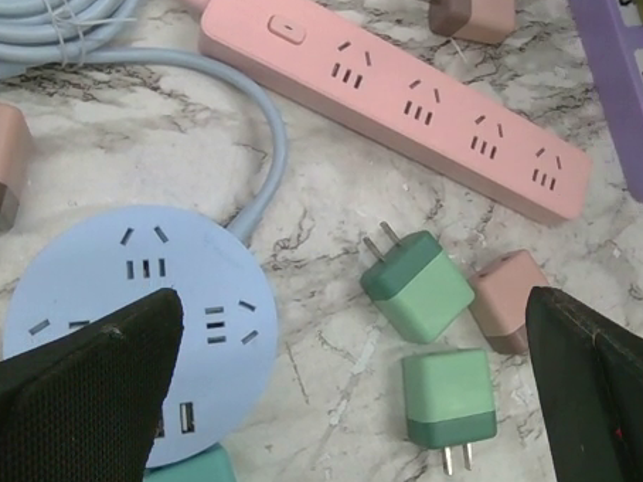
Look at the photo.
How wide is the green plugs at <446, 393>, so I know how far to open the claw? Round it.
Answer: 5cm
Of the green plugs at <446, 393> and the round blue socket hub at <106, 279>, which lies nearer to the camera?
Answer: the round blue socket hub
